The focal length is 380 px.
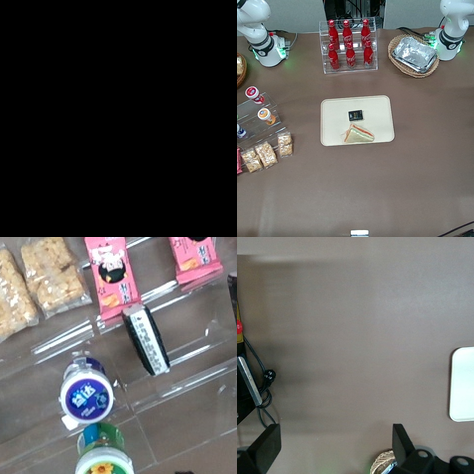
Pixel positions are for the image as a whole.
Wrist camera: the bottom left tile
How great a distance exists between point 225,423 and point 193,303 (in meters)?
0.192

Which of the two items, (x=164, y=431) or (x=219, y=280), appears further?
(x=164, y=431)

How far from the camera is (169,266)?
54.0 cm

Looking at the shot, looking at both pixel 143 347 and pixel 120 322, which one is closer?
pixel 143 347

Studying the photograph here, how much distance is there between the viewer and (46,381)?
0.557 meters

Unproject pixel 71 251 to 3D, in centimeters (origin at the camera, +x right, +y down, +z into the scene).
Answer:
(-6.2, -13.9, 50.1)

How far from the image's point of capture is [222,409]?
1.948 feet

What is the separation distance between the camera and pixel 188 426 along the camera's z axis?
59.5 cm

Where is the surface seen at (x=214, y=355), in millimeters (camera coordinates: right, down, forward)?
(140, 0, 574)

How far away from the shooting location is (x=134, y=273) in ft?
1.765

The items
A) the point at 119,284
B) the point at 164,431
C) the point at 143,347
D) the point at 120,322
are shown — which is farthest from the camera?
the point at 164,431

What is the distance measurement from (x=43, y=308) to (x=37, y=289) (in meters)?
0.028

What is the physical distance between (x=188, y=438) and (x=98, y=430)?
240 mm

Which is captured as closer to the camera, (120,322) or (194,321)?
(120,322)

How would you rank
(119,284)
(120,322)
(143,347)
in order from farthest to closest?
(120,322) > (119,284) > (143,347)

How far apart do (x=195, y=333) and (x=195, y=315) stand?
0.085 ft

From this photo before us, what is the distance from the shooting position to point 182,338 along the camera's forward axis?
0.564 meters

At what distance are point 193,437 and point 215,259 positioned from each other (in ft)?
0.891

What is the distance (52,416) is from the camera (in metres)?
0.569

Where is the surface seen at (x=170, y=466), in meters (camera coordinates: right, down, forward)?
(0.081, 0.173, 0.608)

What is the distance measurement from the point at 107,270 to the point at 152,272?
94mm

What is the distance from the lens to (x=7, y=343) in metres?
0.541

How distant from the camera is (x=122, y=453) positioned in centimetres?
35.6
